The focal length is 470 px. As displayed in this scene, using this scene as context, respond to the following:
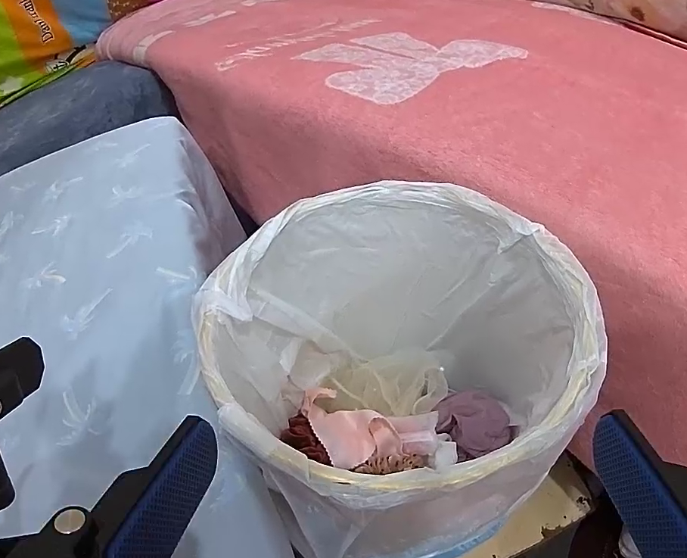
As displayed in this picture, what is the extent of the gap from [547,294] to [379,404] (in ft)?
0.592

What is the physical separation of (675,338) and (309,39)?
2.004 ft

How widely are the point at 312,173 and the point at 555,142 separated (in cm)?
25.4

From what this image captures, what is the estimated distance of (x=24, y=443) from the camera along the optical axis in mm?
241

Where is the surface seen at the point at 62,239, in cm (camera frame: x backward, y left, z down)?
(-39.9, 27.7, -4.0)

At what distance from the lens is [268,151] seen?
0.556 metres

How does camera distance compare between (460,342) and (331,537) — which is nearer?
(331,537)

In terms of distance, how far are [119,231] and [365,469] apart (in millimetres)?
300

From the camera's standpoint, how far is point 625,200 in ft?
0.976

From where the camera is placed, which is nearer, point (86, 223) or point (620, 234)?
point (620, 234)

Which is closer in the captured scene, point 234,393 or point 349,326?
point 234,393

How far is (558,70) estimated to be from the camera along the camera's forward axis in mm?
490

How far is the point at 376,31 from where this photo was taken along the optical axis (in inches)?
25.32

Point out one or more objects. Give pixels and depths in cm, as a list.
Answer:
- bin (554, 254): 29.5 cm

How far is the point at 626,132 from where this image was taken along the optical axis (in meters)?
0.372

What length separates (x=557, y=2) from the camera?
2.580ft

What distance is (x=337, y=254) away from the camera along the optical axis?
0.393m

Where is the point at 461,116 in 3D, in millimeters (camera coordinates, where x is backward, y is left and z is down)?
(-405, -105, -150)
